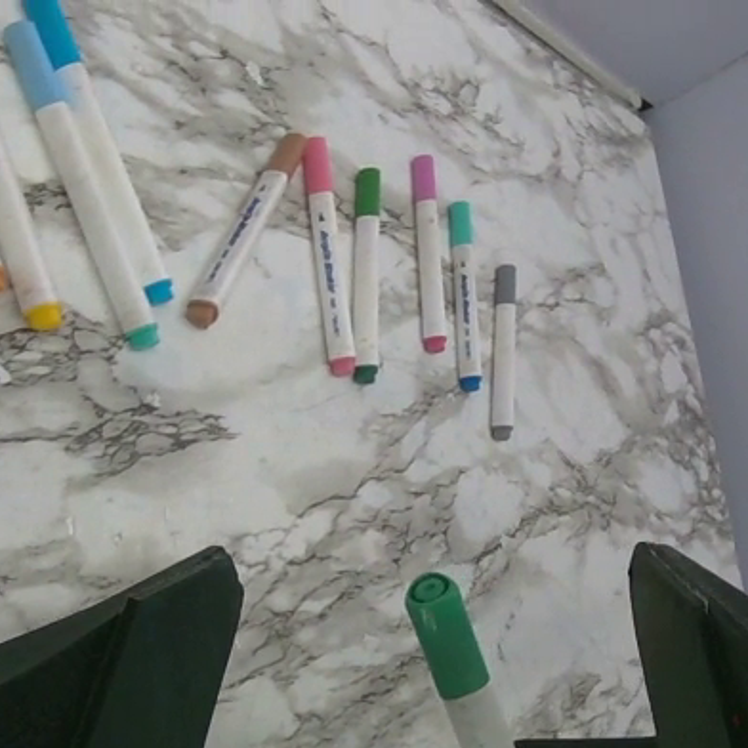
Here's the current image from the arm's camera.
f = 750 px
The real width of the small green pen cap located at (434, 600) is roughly 12 mm.
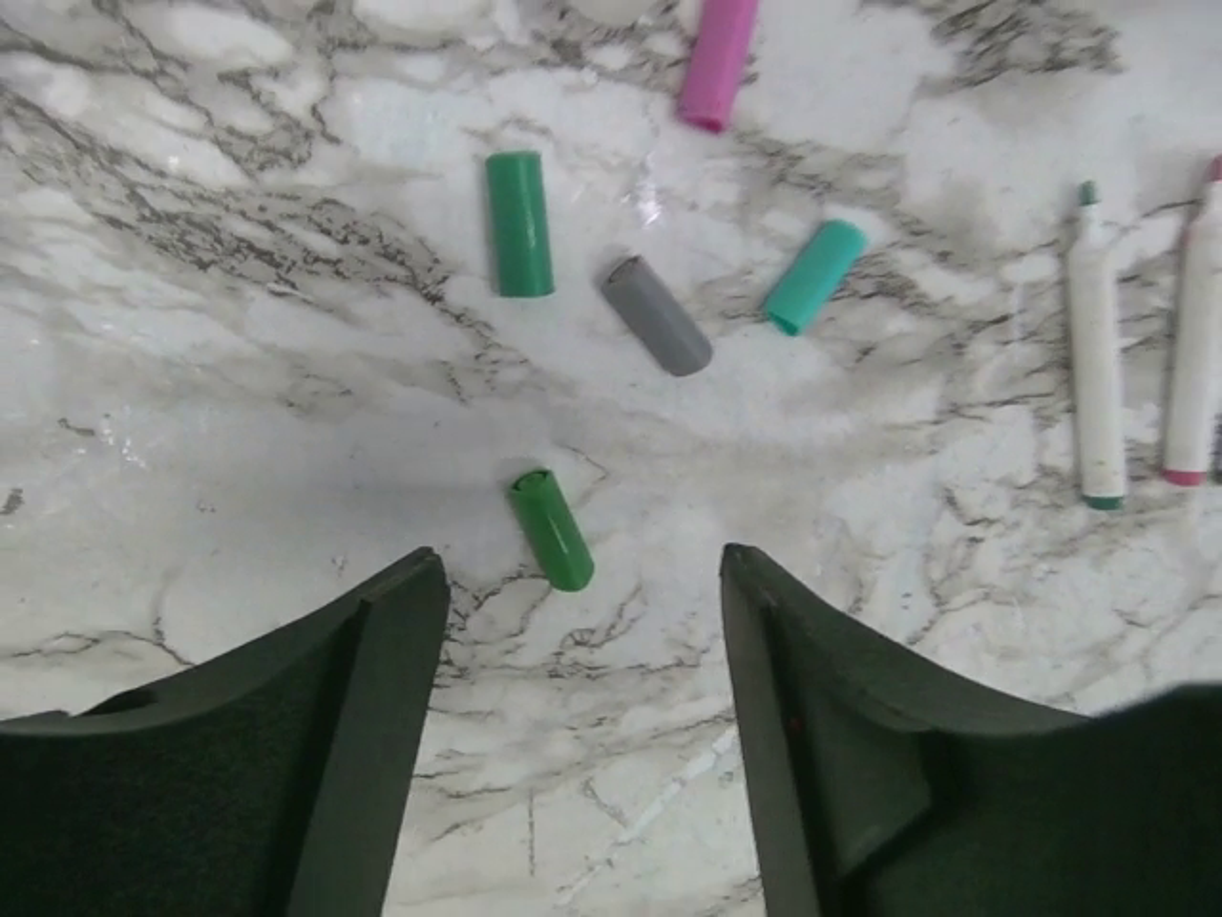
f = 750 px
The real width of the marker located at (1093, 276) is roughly 13 mm.
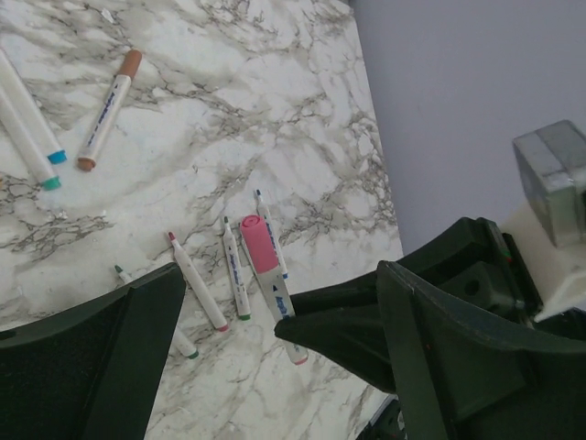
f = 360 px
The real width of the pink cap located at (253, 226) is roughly 12 mm.
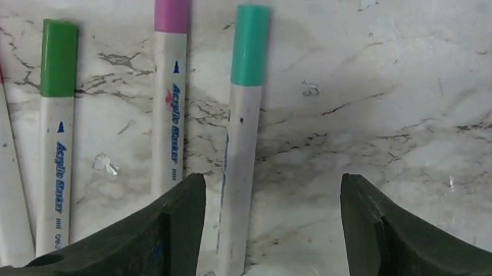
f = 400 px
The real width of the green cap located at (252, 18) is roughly 12 mm.
